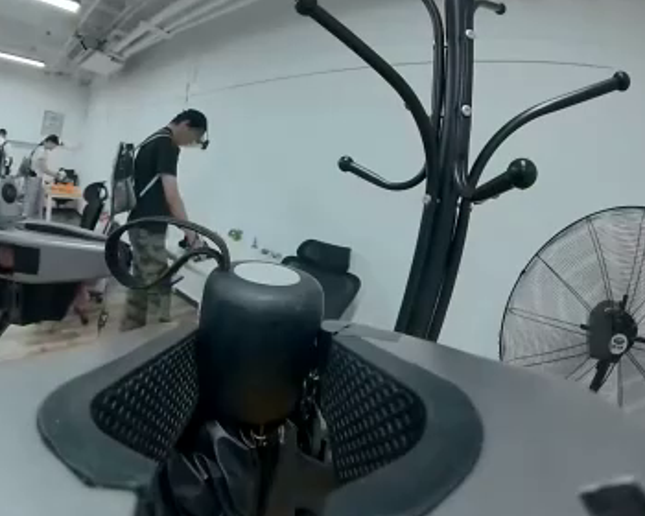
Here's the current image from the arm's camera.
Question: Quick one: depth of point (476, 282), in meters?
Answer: 1.414 m, roughly.

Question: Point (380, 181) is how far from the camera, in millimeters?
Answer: Estimated at 342 mm.

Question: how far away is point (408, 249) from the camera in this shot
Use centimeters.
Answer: Approximately 157.3 cm.

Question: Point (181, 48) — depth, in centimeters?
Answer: Its depth is about 230.6 cm.

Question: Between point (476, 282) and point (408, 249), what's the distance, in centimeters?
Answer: Around 39.2 cm.

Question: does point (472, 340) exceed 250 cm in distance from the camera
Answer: No

